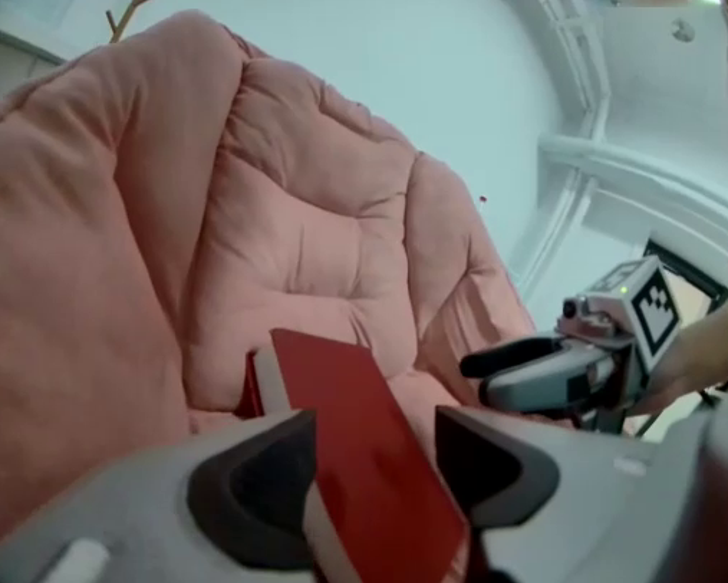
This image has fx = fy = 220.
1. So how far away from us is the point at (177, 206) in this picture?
14.2 centimetres.
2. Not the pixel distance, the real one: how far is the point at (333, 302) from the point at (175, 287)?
21.0 centimetres.
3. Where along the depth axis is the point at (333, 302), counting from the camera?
32.5 centimetres.
